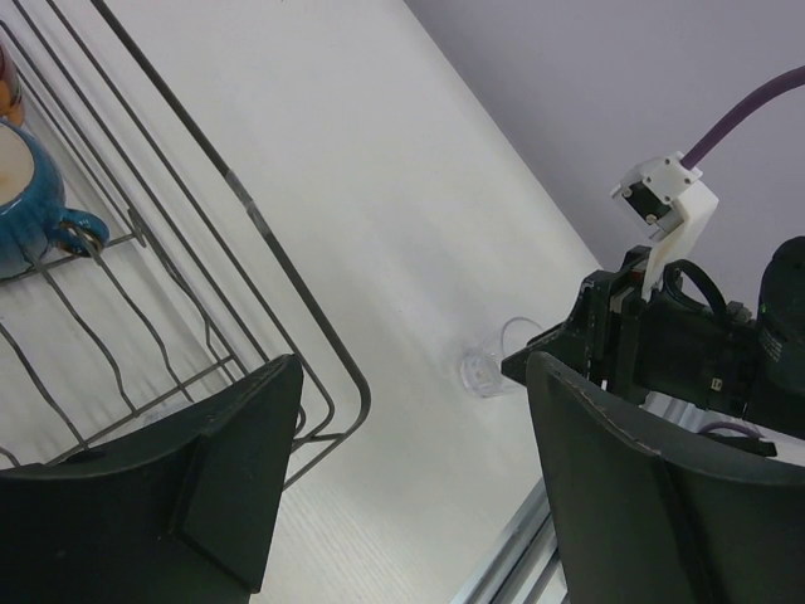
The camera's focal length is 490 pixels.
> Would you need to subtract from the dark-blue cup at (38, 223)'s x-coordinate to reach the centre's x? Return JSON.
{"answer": "no"}
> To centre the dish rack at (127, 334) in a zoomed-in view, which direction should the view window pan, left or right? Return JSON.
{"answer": "left"}
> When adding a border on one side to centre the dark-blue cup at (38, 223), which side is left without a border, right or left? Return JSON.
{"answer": "right"}
